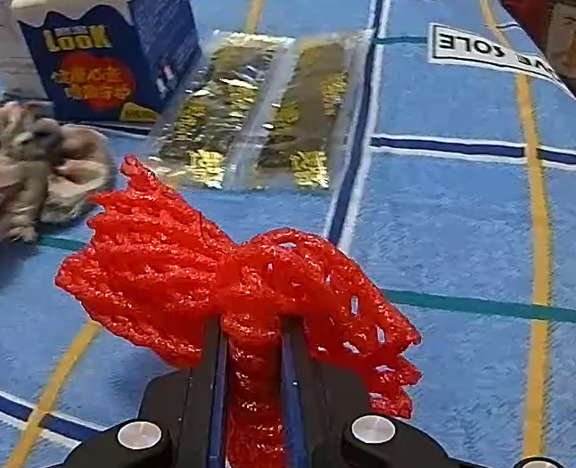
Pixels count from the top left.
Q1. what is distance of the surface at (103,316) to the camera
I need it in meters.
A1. I'd estimate 0.142 meters.

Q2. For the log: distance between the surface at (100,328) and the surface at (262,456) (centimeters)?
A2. Approximately 9.7 centimeters.

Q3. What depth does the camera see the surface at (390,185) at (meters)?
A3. Maybe 0.222 meters.

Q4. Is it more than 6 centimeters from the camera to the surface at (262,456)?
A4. Yep.

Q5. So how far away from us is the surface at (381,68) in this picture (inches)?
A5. Looks like 10.7 inches.

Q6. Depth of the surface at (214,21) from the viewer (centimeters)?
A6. It's 32.2 centimeters away.

